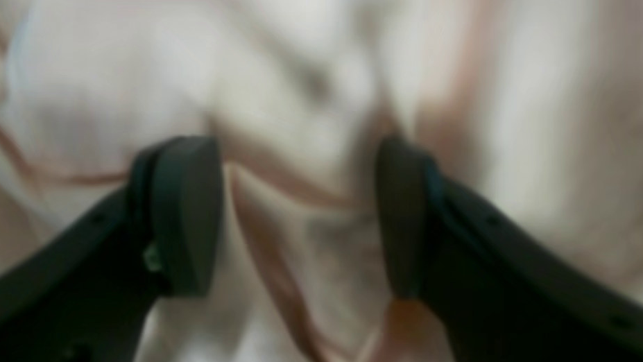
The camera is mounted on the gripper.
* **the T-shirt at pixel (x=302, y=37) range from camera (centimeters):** 10.5
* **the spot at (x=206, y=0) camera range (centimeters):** 11.1
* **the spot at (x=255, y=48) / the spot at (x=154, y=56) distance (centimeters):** 2.9
